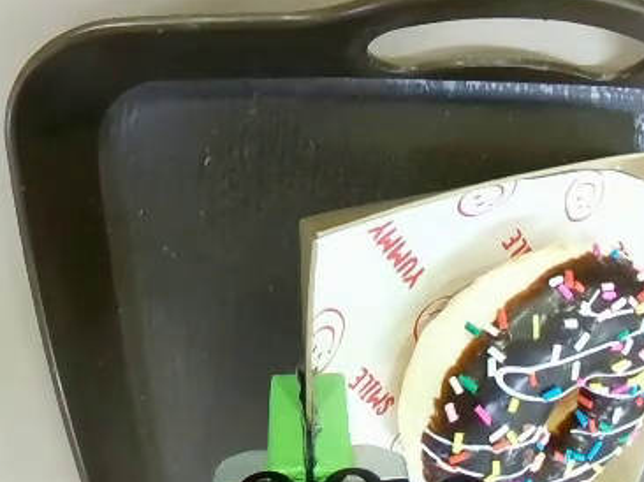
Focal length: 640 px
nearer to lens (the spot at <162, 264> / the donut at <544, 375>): donut at <544, 375>
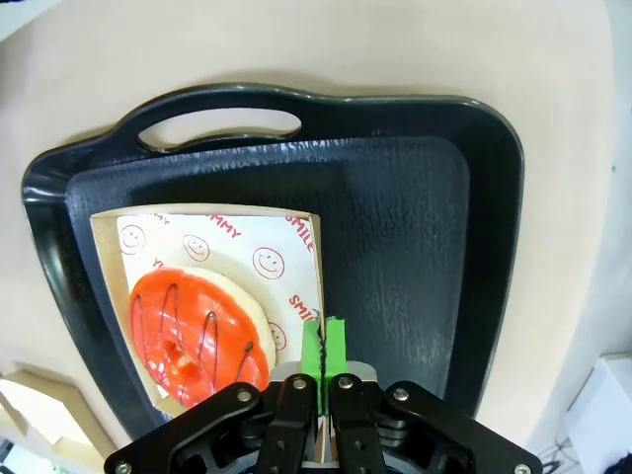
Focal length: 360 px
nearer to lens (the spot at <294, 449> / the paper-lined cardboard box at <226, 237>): spot at <294, 449>
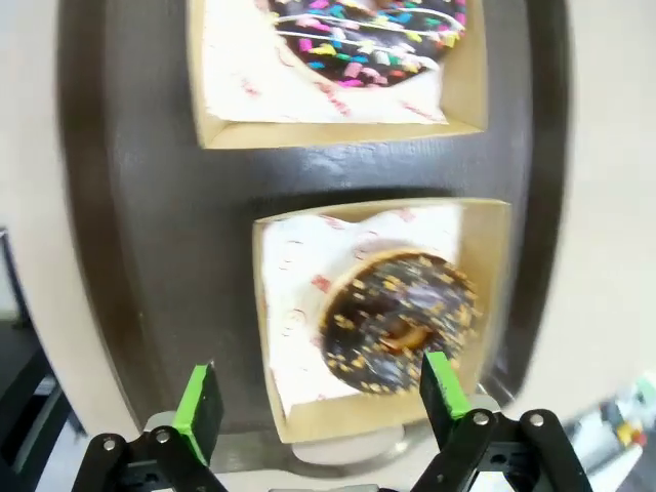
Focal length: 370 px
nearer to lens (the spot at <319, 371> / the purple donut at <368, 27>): purple donut at <368, 27>
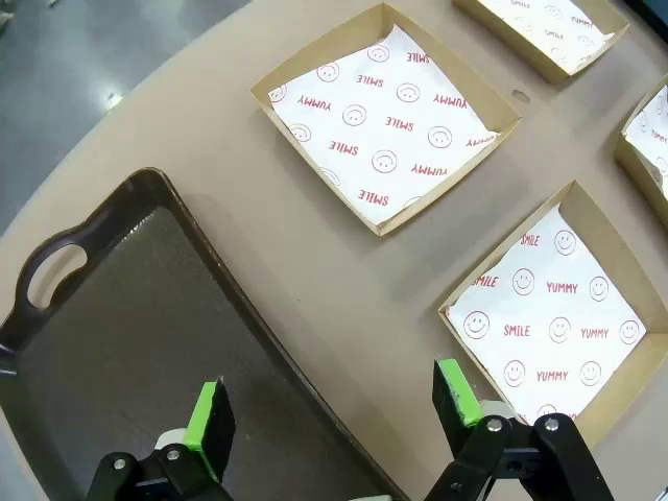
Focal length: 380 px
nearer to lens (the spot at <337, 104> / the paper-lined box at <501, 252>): paper-lined box at <501, 252>
